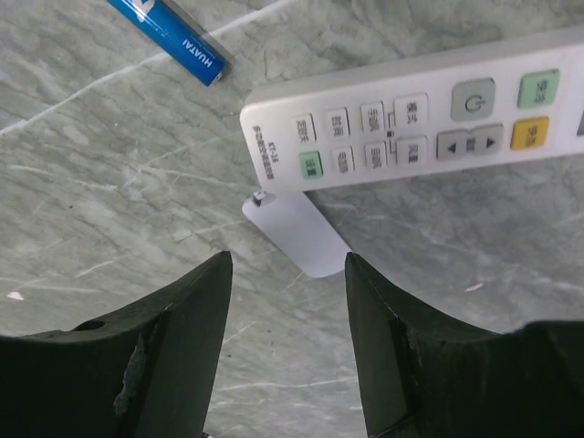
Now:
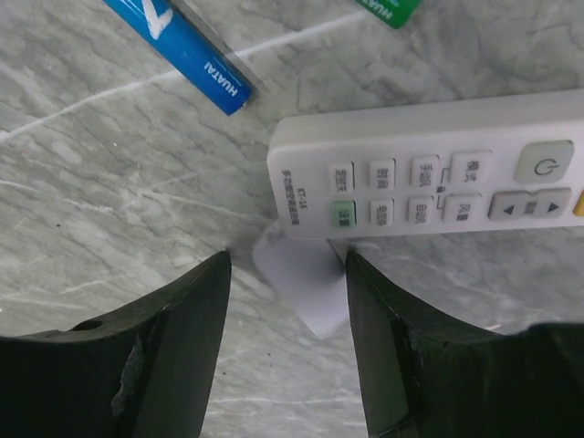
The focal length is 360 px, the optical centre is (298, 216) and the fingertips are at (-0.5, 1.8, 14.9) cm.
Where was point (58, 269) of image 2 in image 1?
[72, 252]
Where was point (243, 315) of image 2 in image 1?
[240, 289]
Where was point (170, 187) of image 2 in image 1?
[165, 161]
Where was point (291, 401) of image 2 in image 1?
[296, 384]
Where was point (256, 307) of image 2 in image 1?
[252, 279]
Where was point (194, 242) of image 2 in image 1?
[190, 214]
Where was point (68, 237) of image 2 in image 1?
[80, 218]
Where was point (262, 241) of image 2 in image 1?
[248, 203]
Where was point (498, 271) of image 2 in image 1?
[468, 225]
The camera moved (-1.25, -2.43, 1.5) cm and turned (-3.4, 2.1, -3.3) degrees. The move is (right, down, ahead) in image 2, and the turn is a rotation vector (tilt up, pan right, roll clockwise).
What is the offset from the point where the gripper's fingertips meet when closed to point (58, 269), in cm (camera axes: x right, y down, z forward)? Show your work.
Same point in image 1: (72, 252)
Lens distortion: small
Without the rotation = (72, 252) rotated by (3.4, -2.1, 3.3) degrees = (53, 217)
Disparity in y = 217 - 269 = -52 px
Pixels from centre = 217 - 216 = 1 px
Depth = (focal length · move down - pixels from centre · move ahead) / disparity = (360 · (-2.43) - 1 · 1.5) / (-52) = (-874.8 - 1.5) / (-52) = -876.3 / (-52) = 16.9 cm
Right of the camera = (x - centre x) · depth / focal length = (58 - 298) · 16.9 / 360 = -11.3 cm
Down from the camera = (y - centre y) · depth / focal length = (269 - 216) · 16.9 / 360 = 2.5 cm
From the fingertips = (right, down, depth) - fingertips = (-11.3, 2.5, 16.9) - (-0.5, 1.8, 14.9) = (-10.8, 0.7, 2.0) cm
Would the fingertips close on that exact spot? no
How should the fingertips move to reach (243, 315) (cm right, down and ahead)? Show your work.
Same point in image 1: (240, 289)
Lens distortion: small
Without the rotation = (240, 289) rotated by (3.4, -2.1, 3.3) degrees = (224, 264)
Disparity in y = 264 - 315 = -51 px
Pixels from centre = 264 - 216 = 48 px
Depth = (focal length · move down - pixels from centre · move ahead) / disparity = (360 · (-2.43) - 48 · 1.5) / (-51) = (-874.8 - 72) / (-51) = -946.8 / (-51) = 18.6 cm
Right of the camera = (x - centre x) · depth / focal length = (243 - 298) · 18.6 / 360 = -2.8 cm
Down from the camera = (y - centre y) · depth / focal length = (315 - 216) · 18.6 / 360 = 5.1 cm
From the fingertips = (right, down, depth) - fingertips = (-2.8, 5.1, 18.6) - (-0.5, 1.8, 14.9) = (-2.3, 3.3, 3.7) cm
Would the fingertips close on that exact spot? no
